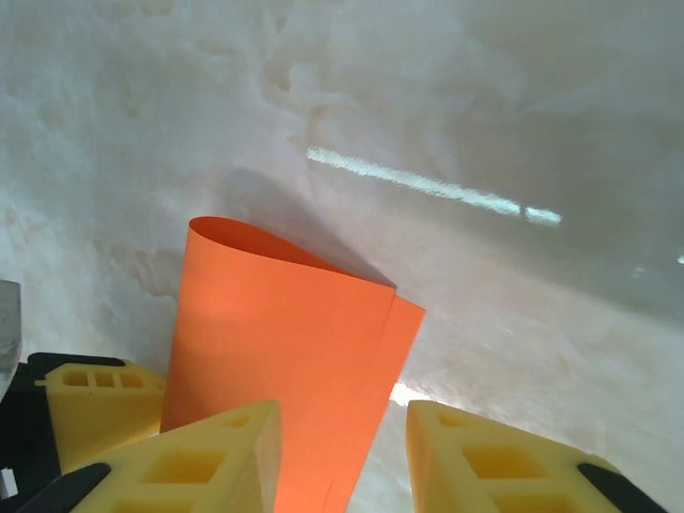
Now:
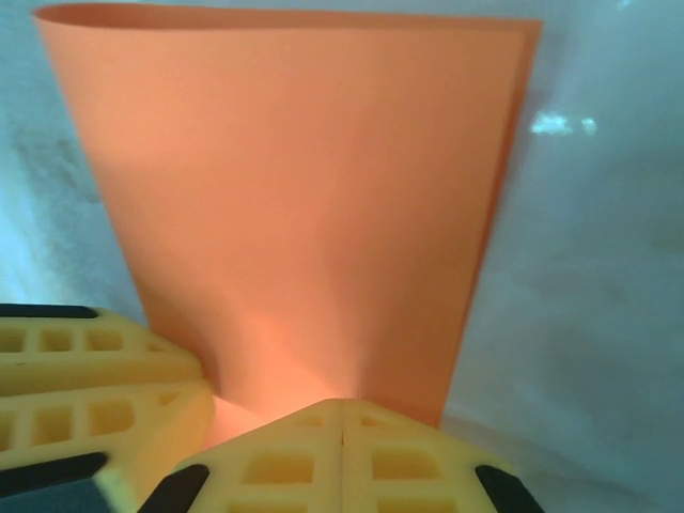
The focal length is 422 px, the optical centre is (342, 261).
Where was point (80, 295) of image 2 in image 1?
[118, 349]
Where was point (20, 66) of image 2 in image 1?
[121, 203]
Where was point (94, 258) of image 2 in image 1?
[142, 329]
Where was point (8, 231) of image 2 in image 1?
[59, 289]
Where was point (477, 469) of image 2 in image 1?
on the gripper
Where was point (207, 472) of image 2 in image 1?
on the gripper
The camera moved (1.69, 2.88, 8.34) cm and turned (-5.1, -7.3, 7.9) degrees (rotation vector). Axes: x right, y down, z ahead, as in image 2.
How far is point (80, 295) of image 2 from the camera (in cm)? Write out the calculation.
Same point in image 1: (118, 349)
Lens distortion: small
With the camera's turn undone = (118, 349) rotated by (5.1, 7.3, -7.9) degrees = (196, 331)
Shift in x = 196 - 80 = 116 px
Pixels from centre = 196 - 342 = -146 px
Depth = (focal length * move right - pixels from centre * move ahead) / shift = (422 * 1.69 - (-146) * 8.34) / 116 = (713.18 - (-1217.64)) / 116 = 1930.82 / 116 = 16.6 cm
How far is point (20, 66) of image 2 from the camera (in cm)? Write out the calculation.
Same point in image 1: (121, 203)
Lens distortion: small
With the camera's turn undone = (121, 203) rotated by (5.1, 7.3, -7.9) degrees = (175, 195)
Shift in x = 175 - 20 = 155 px
Pixels from centre = 175 - 342 = -167 px
Depth = (focal length * move right - pixels from centre * move ahead) / shift = (422 * 1.69 - (-167) * 8.34) / 155 = (713.18 - (-1392.78)) / 155 = 2105.96 / 155 = 13.6 cm
